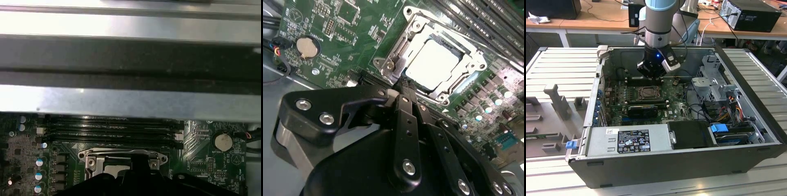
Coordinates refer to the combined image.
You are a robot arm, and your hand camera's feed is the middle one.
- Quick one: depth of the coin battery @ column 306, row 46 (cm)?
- 15.5 cm
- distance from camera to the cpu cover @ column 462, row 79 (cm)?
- 17.0 cm
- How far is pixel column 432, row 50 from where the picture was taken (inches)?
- 6.0 in
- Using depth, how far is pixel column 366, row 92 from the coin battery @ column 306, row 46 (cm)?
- 9.6 cm
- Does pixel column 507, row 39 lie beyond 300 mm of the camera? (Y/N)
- N
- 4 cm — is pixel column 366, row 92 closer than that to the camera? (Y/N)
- N
